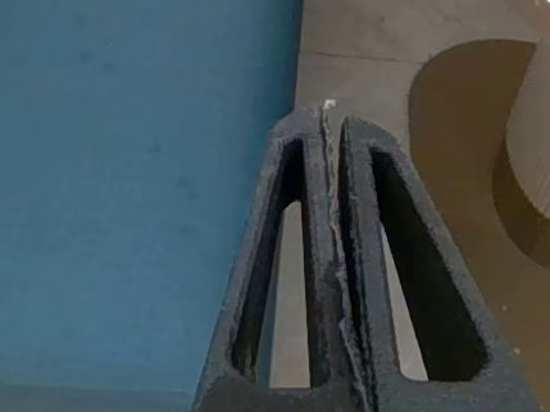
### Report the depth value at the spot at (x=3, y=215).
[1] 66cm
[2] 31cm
1

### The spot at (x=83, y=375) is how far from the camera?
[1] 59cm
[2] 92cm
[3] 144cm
1

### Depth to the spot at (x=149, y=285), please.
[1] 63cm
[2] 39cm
1

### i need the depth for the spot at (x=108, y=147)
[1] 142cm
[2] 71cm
2

